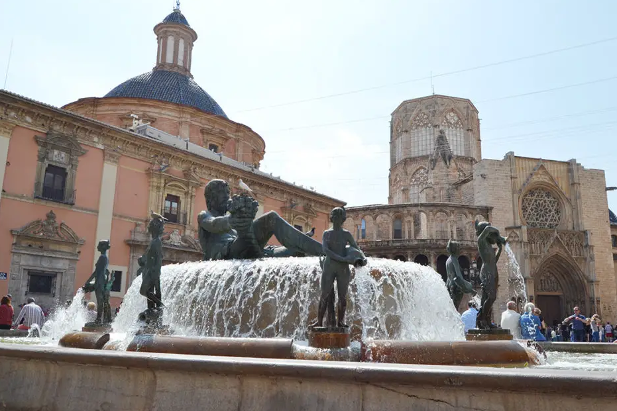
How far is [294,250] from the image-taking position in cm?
773

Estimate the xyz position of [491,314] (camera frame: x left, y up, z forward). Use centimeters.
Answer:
(-261, -155, 729)

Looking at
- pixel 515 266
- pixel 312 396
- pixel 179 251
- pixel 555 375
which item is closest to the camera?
pixel 555 375

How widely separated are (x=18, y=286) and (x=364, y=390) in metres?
18.9

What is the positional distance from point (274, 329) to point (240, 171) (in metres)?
21.3

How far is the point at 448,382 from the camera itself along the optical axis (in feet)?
8.79

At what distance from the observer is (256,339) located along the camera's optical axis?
445cm

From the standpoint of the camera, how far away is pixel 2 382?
3.99 meters

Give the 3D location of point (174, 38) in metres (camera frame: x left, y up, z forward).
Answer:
(9.09, 11.38, 34.86)

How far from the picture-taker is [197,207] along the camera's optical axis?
25407 millimetres

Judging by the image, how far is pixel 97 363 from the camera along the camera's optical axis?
3.54 m

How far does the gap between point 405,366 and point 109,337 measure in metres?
3.60

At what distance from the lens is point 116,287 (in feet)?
70.2

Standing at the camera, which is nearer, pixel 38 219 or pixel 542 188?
pixel 38 219

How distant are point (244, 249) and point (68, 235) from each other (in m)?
15.2

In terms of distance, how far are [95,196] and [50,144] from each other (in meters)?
2.71

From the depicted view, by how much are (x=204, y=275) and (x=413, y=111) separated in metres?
47.7

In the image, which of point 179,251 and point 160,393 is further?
point 179,251

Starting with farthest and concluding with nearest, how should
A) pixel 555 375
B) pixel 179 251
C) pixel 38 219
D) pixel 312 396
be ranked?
1. pixel 179 251
2. pixel 38 219
3. pixel 312 396
4. pixel 555 375

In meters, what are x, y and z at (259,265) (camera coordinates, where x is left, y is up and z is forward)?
(0.63, -0.77, 6.61)

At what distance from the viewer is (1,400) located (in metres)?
3.93

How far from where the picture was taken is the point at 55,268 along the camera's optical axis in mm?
19654

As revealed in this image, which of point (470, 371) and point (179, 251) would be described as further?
point (179, 251)
